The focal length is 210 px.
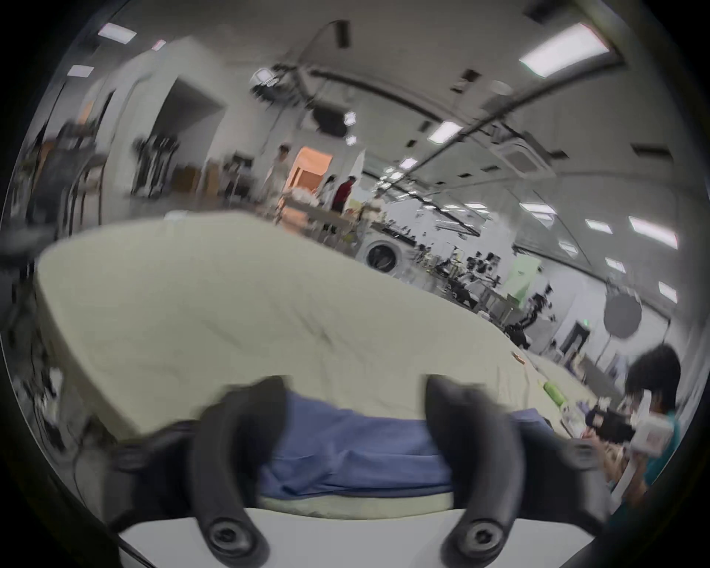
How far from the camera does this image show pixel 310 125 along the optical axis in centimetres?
579.5

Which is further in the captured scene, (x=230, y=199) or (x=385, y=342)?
(x=230, y=199)

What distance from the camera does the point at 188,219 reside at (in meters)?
0.627

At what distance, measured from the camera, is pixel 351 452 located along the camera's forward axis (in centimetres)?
20.9

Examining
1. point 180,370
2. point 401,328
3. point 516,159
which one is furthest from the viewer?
point 516,159

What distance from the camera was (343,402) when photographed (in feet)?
0.958

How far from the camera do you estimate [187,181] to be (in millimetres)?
3617

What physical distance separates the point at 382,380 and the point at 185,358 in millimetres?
346

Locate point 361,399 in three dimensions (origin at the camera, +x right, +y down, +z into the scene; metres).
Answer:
(0.009, 0.191, 0.315)

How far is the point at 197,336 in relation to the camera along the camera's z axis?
0.257 meters

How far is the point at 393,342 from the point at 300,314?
25.6 centimetres

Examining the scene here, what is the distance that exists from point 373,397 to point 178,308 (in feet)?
1.225

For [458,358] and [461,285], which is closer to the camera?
[458,358]

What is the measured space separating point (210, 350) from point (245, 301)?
0.166m

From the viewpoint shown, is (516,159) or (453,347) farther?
(516,159)

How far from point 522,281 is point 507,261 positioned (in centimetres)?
257.8

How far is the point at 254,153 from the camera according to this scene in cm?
543.1

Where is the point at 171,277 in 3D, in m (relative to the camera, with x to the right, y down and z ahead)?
(-0.382, -0.013, 0.325)

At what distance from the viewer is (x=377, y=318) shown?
63.9cm

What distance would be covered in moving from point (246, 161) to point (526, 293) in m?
8.458

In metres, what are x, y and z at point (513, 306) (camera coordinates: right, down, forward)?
(4.046, 0.566, 4.396)

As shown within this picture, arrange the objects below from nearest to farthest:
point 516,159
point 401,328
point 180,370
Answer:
point 180,370
point 401,328
point 516,159

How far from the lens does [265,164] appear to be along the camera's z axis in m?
5.588
